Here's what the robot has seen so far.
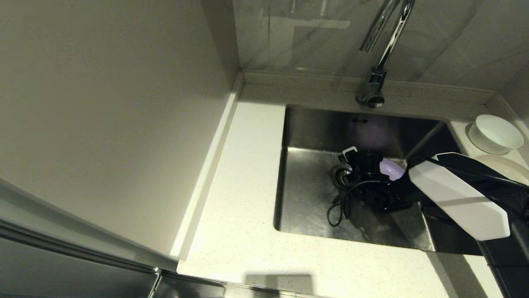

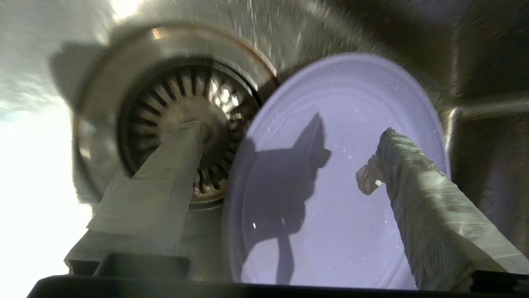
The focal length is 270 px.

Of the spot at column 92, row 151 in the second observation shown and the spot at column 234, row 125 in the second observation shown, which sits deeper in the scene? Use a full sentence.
When the spot at column 92, row 151 in the second observation shown and the spot at column 234, row 125 in the second observation shown are compared by camera distance, the farther is the spot at column 234, row 125 in the second observation shown.
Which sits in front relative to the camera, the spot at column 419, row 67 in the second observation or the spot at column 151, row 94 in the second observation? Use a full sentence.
Between the spot at column 419, row 67 in the second observation and the spot at column 151, row 94 in the second observation, the one more in the foreground is the spot at column 151, row 94 in the second observation.
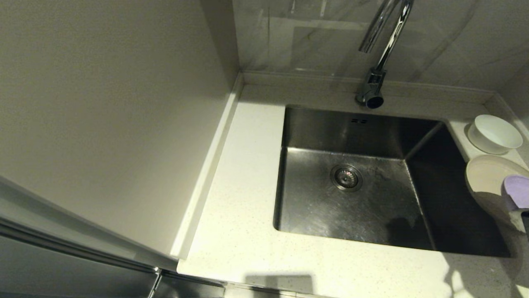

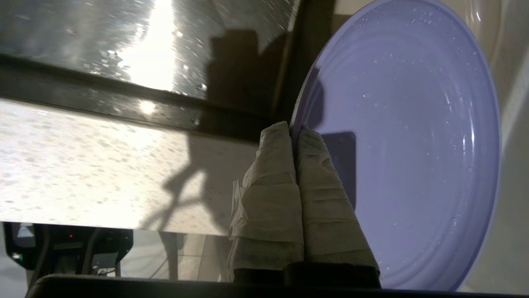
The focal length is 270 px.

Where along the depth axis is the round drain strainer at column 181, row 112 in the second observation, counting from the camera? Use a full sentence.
The camera is separated from the round drain strainer at column 181, row 112 in the second observation by 14.5 cm.
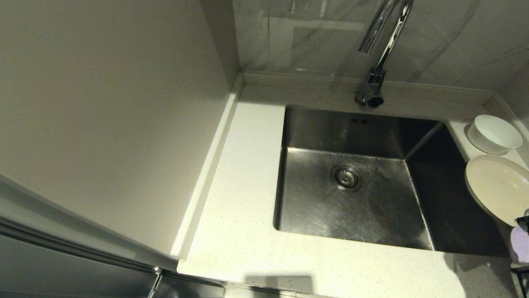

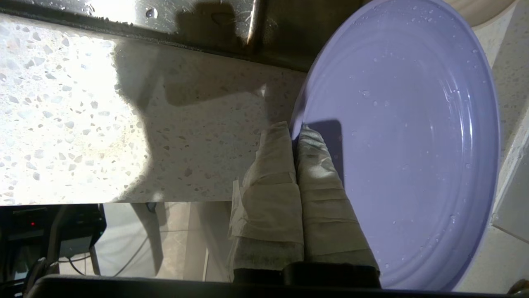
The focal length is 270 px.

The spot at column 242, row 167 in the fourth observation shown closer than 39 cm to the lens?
Yes.
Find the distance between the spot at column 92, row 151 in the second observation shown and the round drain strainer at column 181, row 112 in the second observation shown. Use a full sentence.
distance from the spot at column 92, row 151 in the second observation shown to the round drain strainer at column 181, row 112 in the second observation shown is roughly 4.7 cm
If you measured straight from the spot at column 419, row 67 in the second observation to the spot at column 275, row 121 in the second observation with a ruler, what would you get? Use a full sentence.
distance from the spot at column 419, row 67 in the second observation to the spot at column 275, row 121 in the second observation is roughly 15.8 cm
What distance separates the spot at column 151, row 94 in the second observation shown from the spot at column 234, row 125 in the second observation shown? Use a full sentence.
The spot at column 234, row 125 in the second observation shown lies at a distance from the spot at column 151, row 94 in the second observation shown of about 4.8 cm.
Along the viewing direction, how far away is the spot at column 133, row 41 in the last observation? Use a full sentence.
The spot at column 133, row 41 in the last observation appears at a camera distance of 14.9 cm.
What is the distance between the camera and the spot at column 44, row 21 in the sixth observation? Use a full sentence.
In camera coordinates, the spot at column 44, row 21 in the sixth observation has a depth of 13.3 cm.
